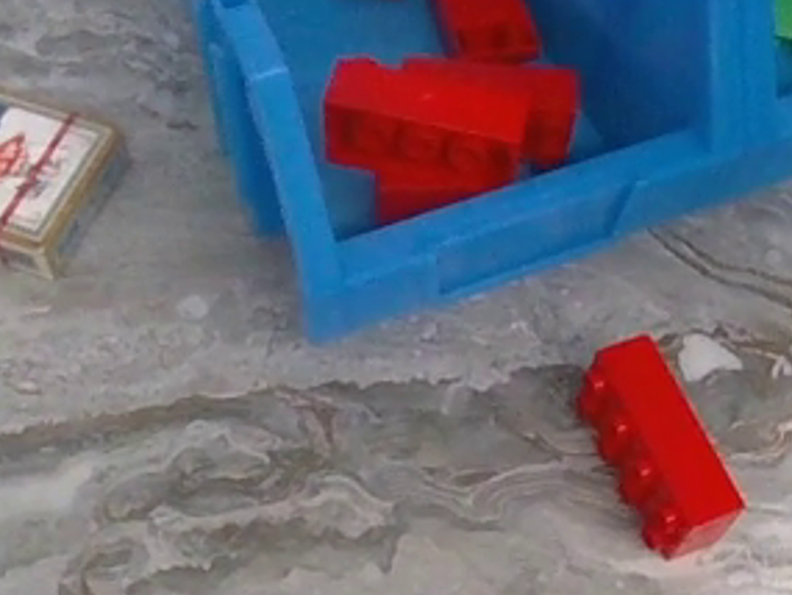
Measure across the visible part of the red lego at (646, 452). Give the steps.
Real size ≈ 2.9 cm
Endpoints: (617, 469), (700, 423)
Size in pixels = √((700 - 617)² + (469 - 423)²) = 95 px
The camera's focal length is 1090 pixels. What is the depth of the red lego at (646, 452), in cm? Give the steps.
Depth = focal length · real size / size in pixels = 1090 · 2.9 / 95 = 33.3 cm
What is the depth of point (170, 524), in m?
0.344
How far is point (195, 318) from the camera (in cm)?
37.9
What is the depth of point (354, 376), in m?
0.371
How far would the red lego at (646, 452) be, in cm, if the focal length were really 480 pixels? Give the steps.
Depth = focal length · real size / size in pixels = 480 · 2.9 / 95 = 14.7 cm
